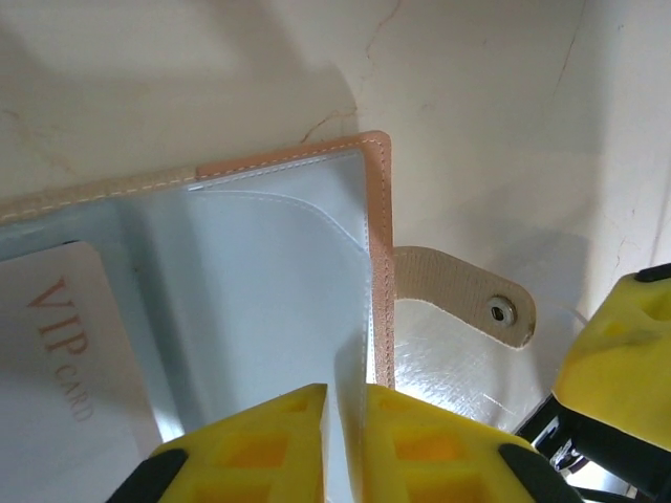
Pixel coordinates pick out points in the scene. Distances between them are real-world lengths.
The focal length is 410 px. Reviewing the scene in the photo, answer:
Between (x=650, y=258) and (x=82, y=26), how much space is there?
43.9cm

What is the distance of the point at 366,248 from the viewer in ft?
0.408

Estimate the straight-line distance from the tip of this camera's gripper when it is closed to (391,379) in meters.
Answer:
0.071

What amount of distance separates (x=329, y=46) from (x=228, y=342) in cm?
7.9

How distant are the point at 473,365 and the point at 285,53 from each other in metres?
0.170

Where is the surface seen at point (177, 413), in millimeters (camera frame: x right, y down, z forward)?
(-38, 39, 97)

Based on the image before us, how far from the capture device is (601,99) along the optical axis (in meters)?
0.213

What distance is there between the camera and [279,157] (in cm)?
10.4

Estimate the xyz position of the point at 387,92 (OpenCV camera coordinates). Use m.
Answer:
(0.015, -0.047, 0.122)

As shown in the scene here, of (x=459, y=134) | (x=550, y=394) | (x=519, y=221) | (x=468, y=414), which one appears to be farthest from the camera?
(x=550, y=394)

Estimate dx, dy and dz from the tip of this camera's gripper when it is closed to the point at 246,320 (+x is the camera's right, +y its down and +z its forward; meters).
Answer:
(-0.024, -0.018, 0.008)

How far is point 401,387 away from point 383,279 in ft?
0.198

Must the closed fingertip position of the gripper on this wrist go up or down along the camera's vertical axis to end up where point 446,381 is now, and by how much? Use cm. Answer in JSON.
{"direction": "down", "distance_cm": 2.7}

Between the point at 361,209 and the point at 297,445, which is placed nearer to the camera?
the point at 297,445

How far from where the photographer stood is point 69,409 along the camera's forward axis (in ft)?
0.267

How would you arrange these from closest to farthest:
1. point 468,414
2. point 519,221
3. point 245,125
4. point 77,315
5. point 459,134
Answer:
point 77,315 < point 245,125 < point 459,134 < point 519,221 < point 468,414

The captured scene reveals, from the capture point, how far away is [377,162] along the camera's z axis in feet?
0.396

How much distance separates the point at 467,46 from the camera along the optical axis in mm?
138

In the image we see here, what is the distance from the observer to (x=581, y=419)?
30.9cm

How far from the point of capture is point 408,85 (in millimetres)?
127

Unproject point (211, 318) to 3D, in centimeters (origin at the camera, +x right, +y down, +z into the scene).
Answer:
(-2.9, 1.6, 9.5)

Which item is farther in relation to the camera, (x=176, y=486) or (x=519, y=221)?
(x=519, y=221)

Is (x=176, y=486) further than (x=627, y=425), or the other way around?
(x=627, y=425)

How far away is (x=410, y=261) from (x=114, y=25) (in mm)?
101

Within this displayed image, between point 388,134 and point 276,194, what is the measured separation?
47mm

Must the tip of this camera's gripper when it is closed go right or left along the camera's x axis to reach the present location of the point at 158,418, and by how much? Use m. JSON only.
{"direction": "left", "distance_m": 0.043}

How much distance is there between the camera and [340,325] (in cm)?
12.4
